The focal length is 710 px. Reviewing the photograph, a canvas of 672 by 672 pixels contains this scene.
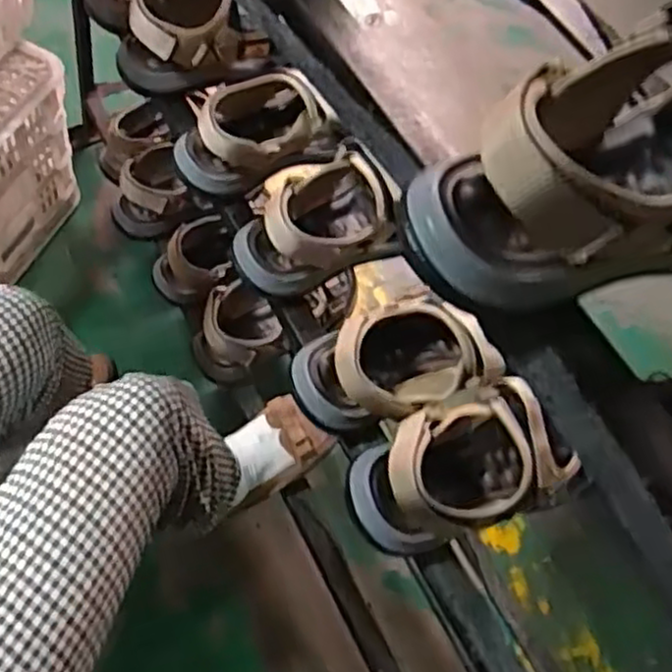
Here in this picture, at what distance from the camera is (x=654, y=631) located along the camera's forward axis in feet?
3.455

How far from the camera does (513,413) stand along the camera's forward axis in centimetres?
62.0

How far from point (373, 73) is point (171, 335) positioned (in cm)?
74.3

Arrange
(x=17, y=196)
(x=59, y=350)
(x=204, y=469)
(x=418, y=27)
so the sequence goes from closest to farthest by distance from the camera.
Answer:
(x=204, y=469) < (x=59, y=350) < (x=17, y=196) < (x=418, y=27)

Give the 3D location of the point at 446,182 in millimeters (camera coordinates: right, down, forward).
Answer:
(54, -81, 382)

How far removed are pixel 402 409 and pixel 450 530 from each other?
10.0cm

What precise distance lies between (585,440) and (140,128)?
878mm

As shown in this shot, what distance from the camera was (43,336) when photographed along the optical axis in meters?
0.563

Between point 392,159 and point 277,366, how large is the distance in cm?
50.7

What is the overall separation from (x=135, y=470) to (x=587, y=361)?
0.282m

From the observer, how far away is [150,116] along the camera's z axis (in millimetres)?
1060

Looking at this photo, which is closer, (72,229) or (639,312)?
(72,229)

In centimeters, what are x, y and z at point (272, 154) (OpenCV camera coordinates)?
(-6.5, -18.0, 69.1)

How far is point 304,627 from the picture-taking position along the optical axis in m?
0.924

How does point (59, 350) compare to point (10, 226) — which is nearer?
point (59, 350)

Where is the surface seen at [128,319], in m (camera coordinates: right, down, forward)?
(-0.341, -0.028, 1.120)

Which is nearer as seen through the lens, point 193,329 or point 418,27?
point 193,329

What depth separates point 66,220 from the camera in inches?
44.39

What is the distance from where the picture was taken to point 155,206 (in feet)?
3.187

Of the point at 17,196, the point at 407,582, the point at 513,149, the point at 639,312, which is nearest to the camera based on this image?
the point at 513,149

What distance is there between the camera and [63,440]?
468mm

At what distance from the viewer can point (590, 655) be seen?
1069mm

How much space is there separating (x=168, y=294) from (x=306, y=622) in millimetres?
464
